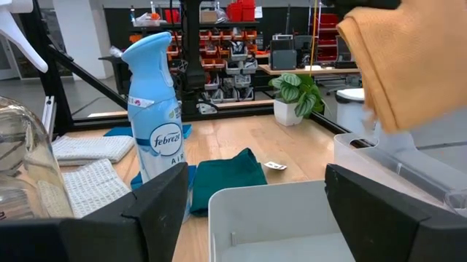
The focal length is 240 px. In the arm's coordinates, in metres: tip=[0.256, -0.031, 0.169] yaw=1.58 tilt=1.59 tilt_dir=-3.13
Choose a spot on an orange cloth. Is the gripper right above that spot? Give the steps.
Orange cloth: pixel (400, 65)
Where the gripper would land: below the picture
Error right in the picture ≈ 0.193 m
Error up in the picture ≈ 0.203 m
Picture right, in the arm's axes = (cos(yaw), sin(yaw)) = (cos(1.58), sin(1.58)) = (-0.009, 1.000)
Picture up, in the arm's axes = (-sin(yaw), cos(yaw)) = (-1.000, -0.009)
Move = error right × picture right + error up × picture up = 0.193 × (-0.009, 1.000) + 0.203 × (-1.000, -0.009) = (-0.205, 0.191) m
Goal = tip + move = (0.256, -0.031) + (-0.205, 0.191) = (0.051, 0.160) m
Length of the move = √((-0.205)² + 0.191²) = 0.280 m
Lined up (within 0.02 m)? 0.280 ≥ 0.02, so no
